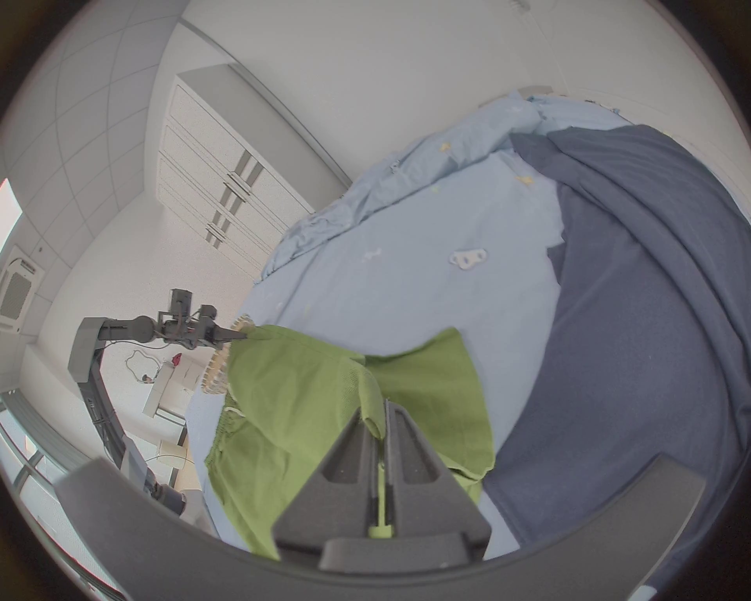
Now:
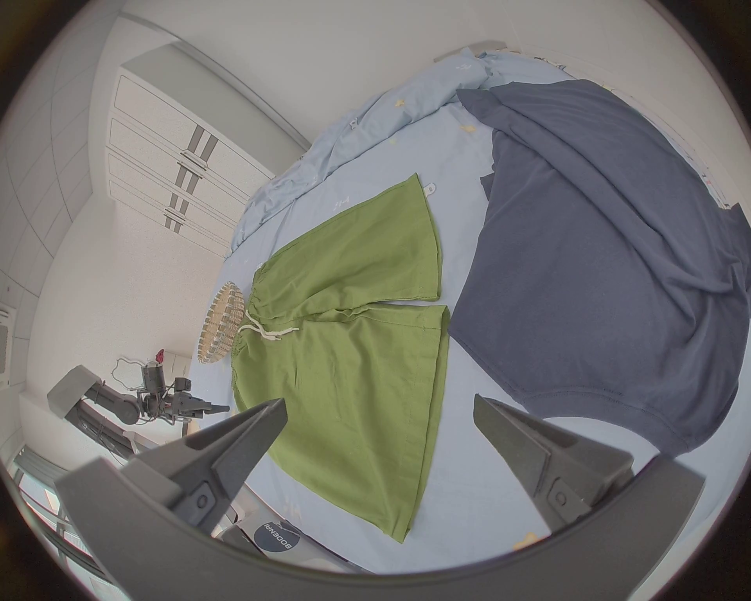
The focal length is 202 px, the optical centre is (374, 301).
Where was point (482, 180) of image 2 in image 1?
[550, 251]
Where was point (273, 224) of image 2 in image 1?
[303, 263]
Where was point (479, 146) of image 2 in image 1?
[541, 203]
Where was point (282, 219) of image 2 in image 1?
[311, 259]
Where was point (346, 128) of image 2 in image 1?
[387, 171]
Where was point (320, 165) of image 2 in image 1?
[356, 208]
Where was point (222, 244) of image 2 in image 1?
[257, 268]
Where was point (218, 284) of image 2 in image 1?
[242, 309]
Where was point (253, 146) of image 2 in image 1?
[297, 180]
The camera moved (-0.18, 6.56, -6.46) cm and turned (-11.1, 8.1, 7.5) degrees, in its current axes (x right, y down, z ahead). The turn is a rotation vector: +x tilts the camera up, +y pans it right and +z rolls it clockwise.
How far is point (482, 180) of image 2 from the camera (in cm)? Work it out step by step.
Same point in image 1: (550, 251)
Lens distortion: too large to triangulate
Depth by eye ~ 25.4 cm
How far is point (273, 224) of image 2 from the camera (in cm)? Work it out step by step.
Same point in image 1: (303, 263)
Lens distortion: too large to triangulate
Depth by eye ~ 74.7 cm
